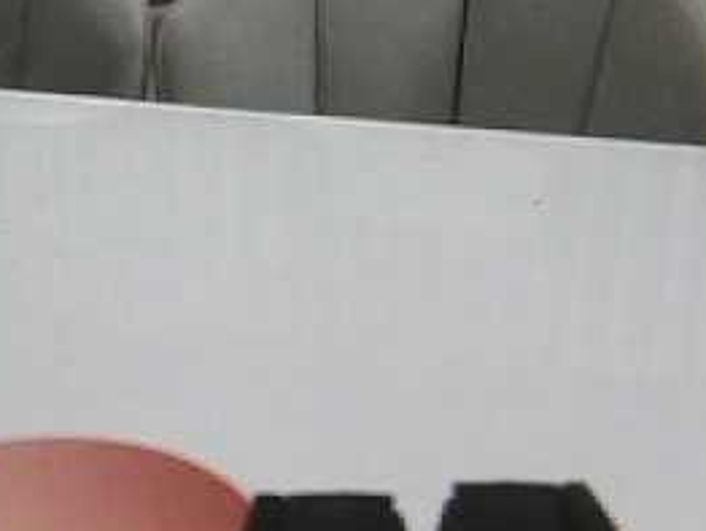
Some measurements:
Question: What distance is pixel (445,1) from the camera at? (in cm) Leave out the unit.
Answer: 116.1

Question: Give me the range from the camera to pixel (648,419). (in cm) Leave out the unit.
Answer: 53.9

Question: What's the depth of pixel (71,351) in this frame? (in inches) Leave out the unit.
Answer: 22.5

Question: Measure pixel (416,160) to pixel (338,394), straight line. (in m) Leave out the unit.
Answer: 0.295

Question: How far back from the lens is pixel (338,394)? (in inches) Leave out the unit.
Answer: 21.6

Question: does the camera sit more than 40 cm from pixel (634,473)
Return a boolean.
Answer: true

